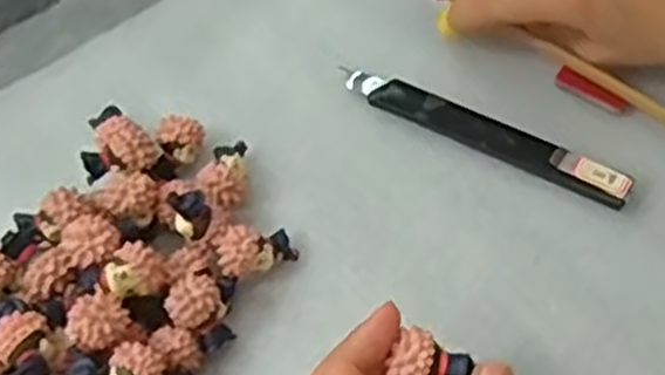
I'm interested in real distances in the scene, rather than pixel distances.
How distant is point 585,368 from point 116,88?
0.250 metres

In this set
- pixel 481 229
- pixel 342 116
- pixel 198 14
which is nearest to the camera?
pixel 481 229

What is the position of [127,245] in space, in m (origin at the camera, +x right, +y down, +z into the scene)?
(-0.078, 0.022, 0.357)

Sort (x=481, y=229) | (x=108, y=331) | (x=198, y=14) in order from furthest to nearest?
(x=198, y=14)
(x=481, y=229)
(x=108, y=331)

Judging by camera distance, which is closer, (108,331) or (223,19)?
(108,331)

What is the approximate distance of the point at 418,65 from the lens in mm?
411

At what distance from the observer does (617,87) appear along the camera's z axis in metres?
0.381

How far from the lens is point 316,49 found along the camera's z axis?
16.98 inches

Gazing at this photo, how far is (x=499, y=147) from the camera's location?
1.246 feet

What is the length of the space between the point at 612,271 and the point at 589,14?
0.337 feet

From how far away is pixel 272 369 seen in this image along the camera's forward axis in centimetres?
35.9

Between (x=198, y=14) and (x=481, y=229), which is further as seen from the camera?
(x=198, y=14)

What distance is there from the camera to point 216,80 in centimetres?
43.2

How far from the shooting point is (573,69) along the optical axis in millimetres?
390

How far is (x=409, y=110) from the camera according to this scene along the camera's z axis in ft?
1.301

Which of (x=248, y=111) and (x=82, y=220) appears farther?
(x=248, y=111)

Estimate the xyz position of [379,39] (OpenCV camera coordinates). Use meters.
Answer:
(0.023, -0.069, 0.425)

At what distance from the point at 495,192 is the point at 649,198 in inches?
2.53

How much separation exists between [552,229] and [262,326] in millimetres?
125

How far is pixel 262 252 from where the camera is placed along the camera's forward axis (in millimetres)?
368

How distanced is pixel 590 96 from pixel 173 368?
20.8 centimetres

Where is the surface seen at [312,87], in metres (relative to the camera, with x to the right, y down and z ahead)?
(-0.009, -0.046, 0.422)

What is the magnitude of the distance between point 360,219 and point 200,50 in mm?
123
